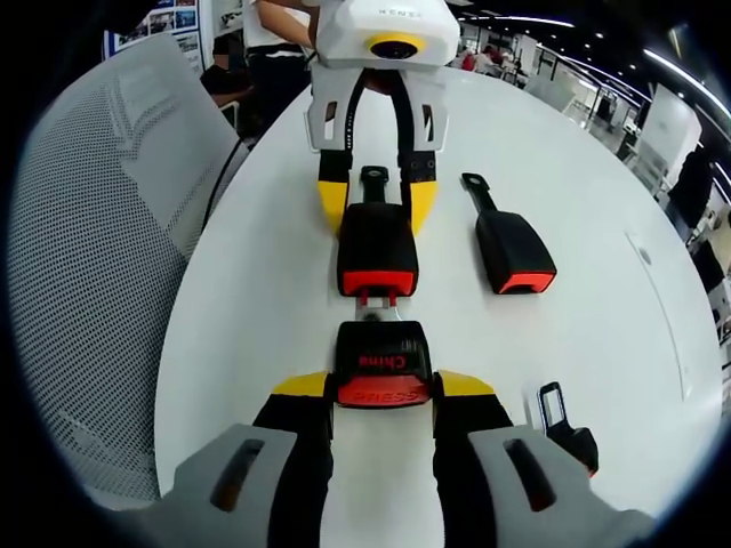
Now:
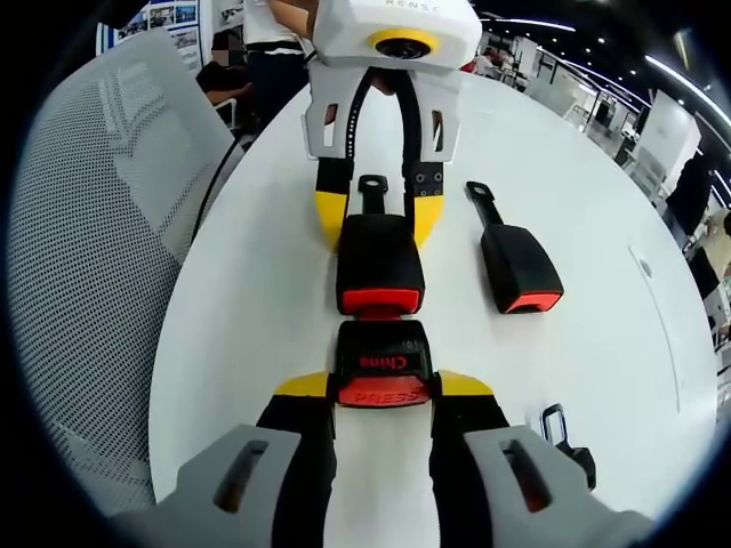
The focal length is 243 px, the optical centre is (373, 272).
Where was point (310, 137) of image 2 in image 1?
[312, 132]
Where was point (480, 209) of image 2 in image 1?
[475, 198]
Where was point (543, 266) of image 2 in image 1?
[536, 248]
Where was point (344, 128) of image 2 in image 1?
[343, 123]
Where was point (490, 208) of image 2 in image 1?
[485, 197]
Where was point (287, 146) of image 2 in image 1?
[290, 141]
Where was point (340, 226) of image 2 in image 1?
[342, 214]
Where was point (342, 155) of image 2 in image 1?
[341, 147]
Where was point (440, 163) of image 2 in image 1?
[432, 152]
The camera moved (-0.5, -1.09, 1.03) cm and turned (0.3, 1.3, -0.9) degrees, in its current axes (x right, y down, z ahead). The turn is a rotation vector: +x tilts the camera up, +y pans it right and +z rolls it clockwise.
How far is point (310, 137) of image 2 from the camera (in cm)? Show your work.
Match in image 1: (312, 132)
Lens distortion: too large to triangulate
Estimated depth ≈ 12.7 cm
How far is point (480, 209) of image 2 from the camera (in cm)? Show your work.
Match in image 1: (475, 198)
Lens distortion: too large to triangulate
Estimated depth ≈ 21.5 cm
